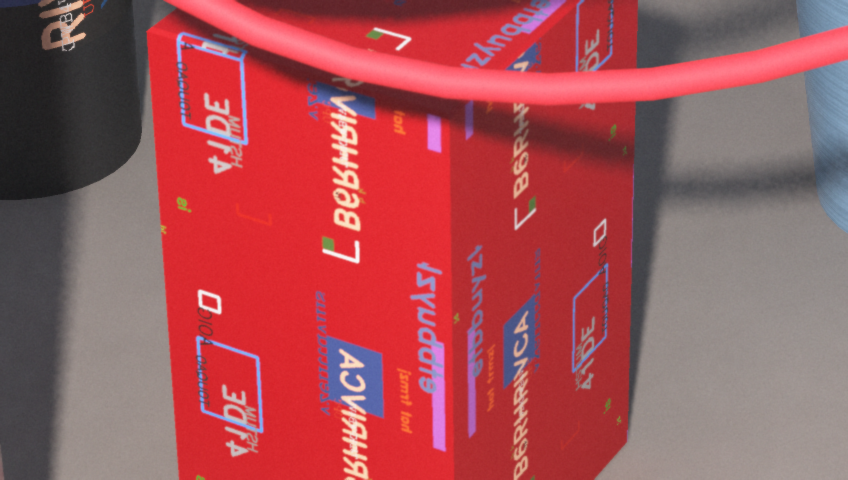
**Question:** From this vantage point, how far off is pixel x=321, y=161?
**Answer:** 62.3 cm

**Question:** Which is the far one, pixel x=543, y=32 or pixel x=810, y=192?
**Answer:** Pixel x=810, y=192

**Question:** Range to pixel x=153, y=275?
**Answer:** 78.4 cm

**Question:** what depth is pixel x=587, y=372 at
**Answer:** 69.3 cm

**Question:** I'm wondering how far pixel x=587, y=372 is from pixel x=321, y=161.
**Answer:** 9.8 cm

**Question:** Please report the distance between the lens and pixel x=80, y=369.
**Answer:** 75.2 cm

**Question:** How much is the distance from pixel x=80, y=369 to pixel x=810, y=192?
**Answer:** 19.0 cm

